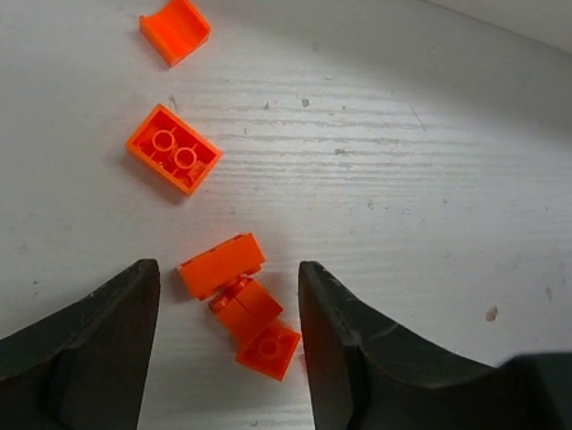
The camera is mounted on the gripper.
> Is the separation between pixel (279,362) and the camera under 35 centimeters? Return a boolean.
true
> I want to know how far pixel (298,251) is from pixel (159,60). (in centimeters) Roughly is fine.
about 8 centimeters
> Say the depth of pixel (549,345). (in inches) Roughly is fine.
about 7 inches
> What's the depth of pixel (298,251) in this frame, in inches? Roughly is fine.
about 6 inches
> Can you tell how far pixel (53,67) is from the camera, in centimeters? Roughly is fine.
about 15 centimeters
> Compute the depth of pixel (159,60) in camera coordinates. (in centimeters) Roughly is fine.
about 16 centimeters
